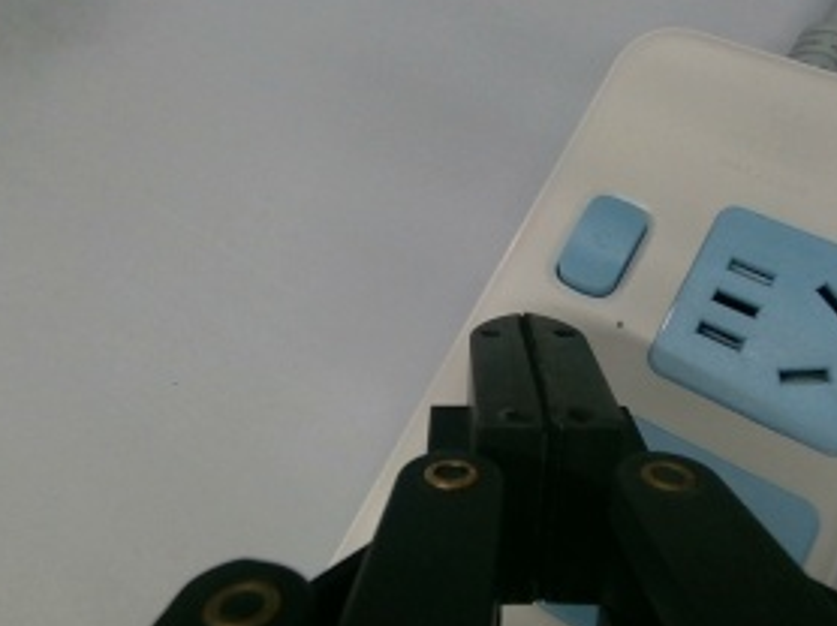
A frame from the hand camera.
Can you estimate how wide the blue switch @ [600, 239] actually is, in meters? Around 0.011 meters across.
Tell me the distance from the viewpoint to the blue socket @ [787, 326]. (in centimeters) Roughly 10.6 centimeters.
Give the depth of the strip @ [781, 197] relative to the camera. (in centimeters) Estimated at 11.3 centimeters.
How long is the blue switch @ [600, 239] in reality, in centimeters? About 1.8 centimeters.
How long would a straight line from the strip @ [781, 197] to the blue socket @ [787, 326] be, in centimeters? ~2.3 centimeters
